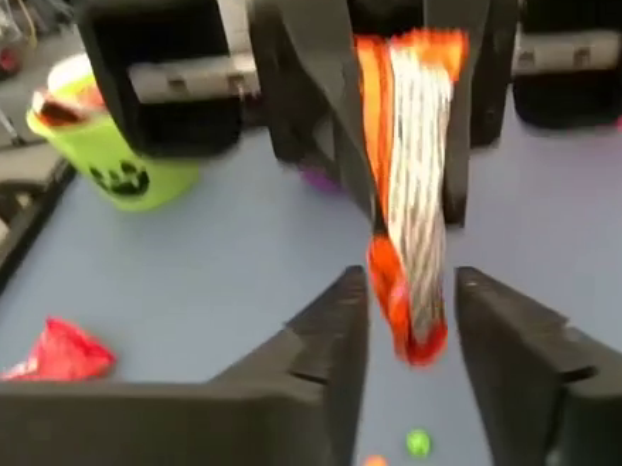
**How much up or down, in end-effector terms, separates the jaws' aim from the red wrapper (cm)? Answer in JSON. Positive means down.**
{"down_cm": 16.4}

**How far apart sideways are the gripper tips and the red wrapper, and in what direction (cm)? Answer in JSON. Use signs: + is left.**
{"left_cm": 24.1}

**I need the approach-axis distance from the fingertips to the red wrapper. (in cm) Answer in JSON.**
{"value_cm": 18.9}

